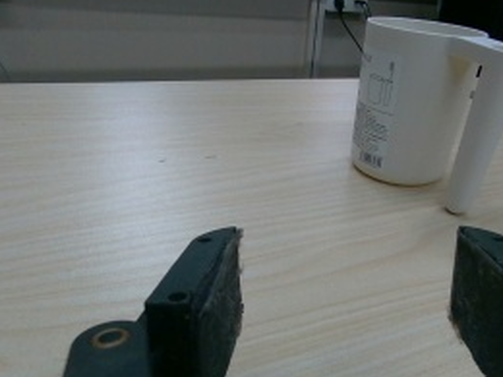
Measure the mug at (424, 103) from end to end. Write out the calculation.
Real size ~ 11.3 cm
Edges: (393, 182), (456, 26)
Size in the image = sqrt((456 - 393)**2 + (182 - 26)**2) = 168 px
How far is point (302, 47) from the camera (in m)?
1.53
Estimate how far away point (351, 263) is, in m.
0.20
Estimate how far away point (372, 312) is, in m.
0.17
